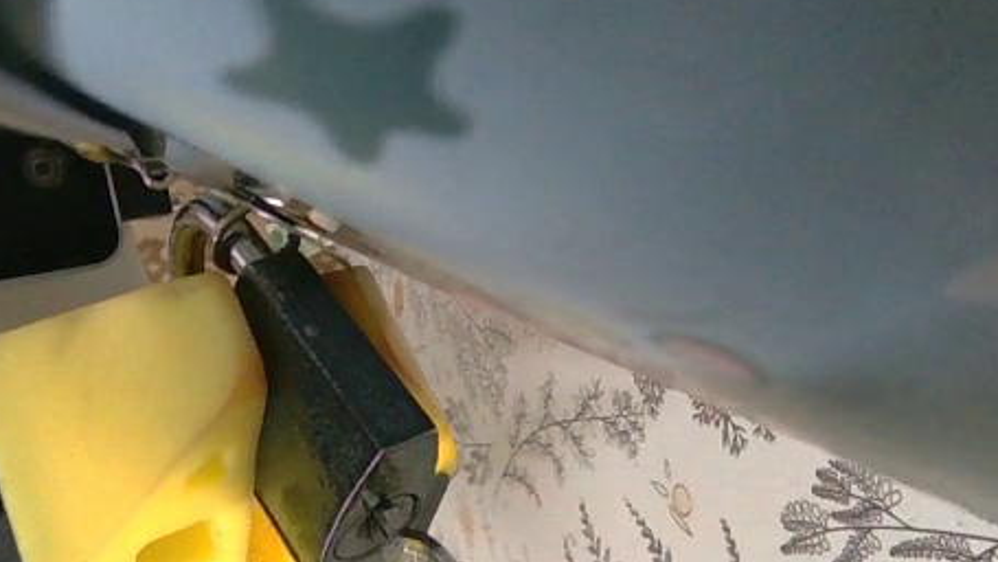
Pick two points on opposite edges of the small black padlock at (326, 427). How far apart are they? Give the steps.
Physical size: about 4.0 cm
Opposite edges: (216, 242), (398, 547)
Size in the image = sqrt((398 - 216)^2 + (547 - 242)^2) = 355 px
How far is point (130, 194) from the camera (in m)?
0.182
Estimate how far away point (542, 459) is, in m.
0.276
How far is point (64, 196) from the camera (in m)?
0.175
